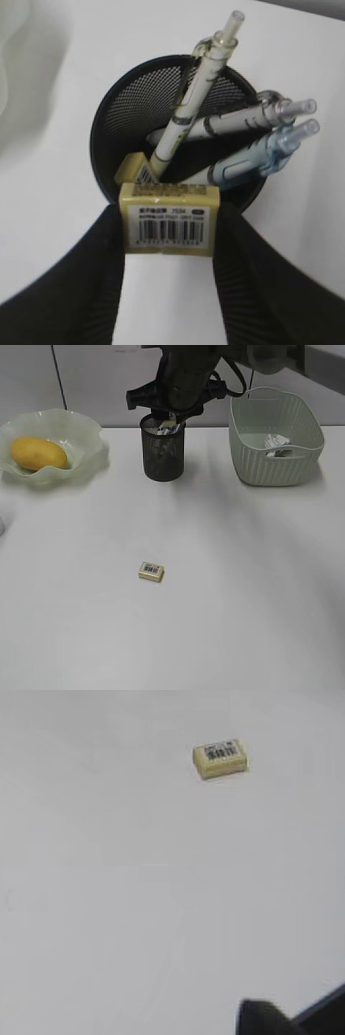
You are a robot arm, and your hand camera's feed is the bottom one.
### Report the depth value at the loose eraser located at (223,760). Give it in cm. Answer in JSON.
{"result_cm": 46.6}

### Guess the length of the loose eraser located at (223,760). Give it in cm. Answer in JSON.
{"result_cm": 3.5}

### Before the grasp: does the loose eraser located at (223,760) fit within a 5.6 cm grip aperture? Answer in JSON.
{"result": true}

